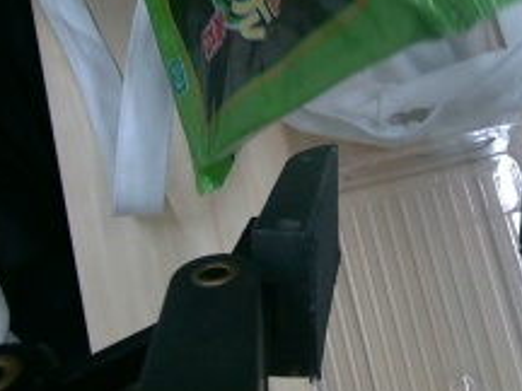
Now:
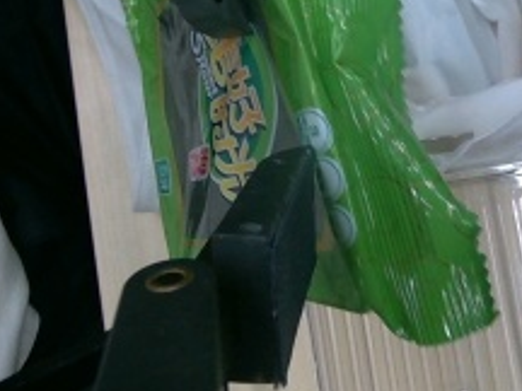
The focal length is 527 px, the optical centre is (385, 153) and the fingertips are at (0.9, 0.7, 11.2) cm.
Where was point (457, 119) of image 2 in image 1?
[428, 90]
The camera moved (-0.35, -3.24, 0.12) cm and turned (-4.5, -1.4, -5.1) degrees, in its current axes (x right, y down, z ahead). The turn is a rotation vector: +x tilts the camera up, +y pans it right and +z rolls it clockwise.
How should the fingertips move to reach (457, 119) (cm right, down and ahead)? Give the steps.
Same point in image 1: (428, 90)
Lens distortion: small
With the camera's turn undone = (428, 90) rotated by (4.5, 1.4, 5.1) degrees = (449, 52)
Disparity in y = 52 − 119 = -67 px
Pixels from centre = 52 − 153 = -101 px
Depth = (focal length × move down − pixels from centre × move ahead) ÷ disparity = (527 × (-3.24) − (-101) × 0.12) ÷ (-67) = (-1707.48 − (-12.12)) ÷ (-67) = -1695.36 ÷ (-67) = 25.3 cm
Right of the camera = (x − centre x) × depth ÷ focal length = (457 − 385) × 25.3 ÷ 527 = 3.5 cm
Down from the camera = (y − centre y) × depth ÷ focal length = (119 − 153) × 25.3 ÷ 527 = -1.6 cm
Offset = (right, down, depth) − fingertips = (3.5, -1.6, 25.3) − (0.9, 0.7, 11.2) = (2.6, -2.3, 14.1) cm
Would closing now pinch that exact spot? no
